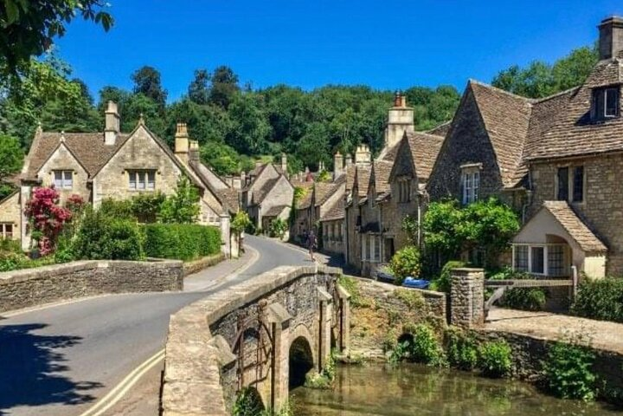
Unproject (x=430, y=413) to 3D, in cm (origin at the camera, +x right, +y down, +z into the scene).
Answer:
(338, 584, 1927)

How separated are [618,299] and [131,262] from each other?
1774cm

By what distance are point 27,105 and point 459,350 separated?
1697 centimetres

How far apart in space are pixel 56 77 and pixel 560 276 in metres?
19.5

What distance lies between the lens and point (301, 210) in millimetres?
75000

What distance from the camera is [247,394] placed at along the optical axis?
49.0ft

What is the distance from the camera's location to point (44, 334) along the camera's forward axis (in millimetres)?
15961

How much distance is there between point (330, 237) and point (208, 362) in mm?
52004

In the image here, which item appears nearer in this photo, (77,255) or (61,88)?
(61,88)

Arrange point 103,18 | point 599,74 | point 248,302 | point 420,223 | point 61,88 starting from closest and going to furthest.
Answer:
1. point 103,18
2. point 248,302
3. point 61,88
4. point 599,74
5. point 420,223

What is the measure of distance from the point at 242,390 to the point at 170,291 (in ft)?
45.3

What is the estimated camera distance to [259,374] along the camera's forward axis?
1552 cm

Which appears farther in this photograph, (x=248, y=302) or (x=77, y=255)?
(x=77, y=255)

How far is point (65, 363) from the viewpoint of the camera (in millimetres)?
13062

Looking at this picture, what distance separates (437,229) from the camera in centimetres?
3084

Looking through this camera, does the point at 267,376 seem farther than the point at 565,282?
No

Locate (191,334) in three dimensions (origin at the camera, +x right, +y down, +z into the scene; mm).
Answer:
(-1800, 1903, 10180)

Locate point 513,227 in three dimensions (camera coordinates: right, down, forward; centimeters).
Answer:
(829, 80, 2783)

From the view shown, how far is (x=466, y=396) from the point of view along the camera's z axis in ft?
68.2

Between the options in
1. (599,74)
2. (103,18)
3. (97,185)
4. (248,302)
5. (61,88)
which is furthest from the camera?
(97,185)

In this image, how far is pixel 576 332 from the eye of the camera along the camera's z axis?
2098cm

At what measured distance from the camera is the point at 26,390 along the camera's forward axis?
36.2 feet

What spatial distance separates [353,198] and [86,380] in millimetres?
36477
